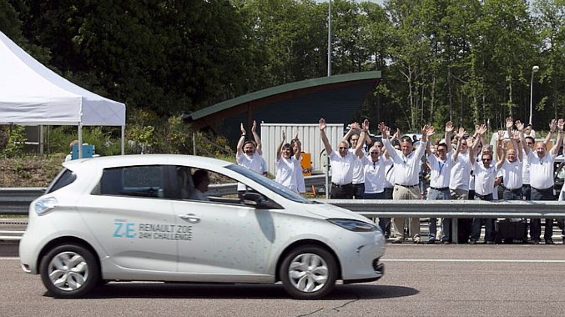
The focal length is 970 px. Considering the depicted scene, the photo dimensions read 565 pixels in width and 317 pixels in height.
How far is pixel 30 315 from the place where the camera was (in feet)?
30.2

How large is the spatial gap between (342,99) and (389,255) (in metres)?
26.0

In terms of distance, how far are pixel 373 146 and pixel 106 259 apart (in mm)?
7374

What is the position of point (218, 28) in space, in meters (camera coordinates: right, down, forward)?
(-3.27, -6.69, 49.94)

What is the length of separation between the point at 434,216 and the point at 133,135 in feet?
61.0

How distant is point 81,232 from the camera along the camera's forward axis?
9953 millimetres

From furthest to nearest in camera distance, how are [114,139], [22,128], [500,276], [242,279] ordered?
[114,139], [22,128], [500,276], [242,279]

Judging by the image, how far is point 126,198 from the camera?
394 inches

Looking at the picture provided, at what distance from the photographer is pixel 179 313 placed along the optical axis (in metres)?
9.30

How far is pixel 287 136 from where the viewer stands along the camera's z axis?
28.0m

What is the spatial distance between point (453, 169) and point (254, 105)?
22937mm

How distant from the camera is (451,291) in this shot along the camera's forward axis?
1071cm

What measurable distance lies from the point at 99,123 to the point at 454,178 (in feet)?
20.3

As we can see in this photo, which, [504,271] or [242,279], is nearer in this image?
[242,279]

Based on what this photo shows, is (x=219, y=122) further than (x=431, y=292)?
Yes

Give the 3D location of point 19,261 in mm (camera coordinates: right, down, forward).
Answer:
(-3624, 1421, 13383)

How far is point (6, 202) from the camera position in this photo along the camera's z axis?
1602cm

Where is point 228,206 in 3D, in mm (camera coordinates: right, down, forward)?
(-559, 489, 9992)

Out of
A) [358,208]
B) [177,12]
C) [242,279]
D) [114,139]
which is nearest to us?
[242,279]

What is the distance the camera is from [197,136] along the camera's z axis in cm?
3600

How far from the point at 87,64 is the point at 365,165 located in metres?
30.2

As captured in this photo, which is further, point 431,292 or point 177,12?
point 177,12

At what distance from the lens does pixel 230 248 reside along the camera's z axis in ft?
32.6
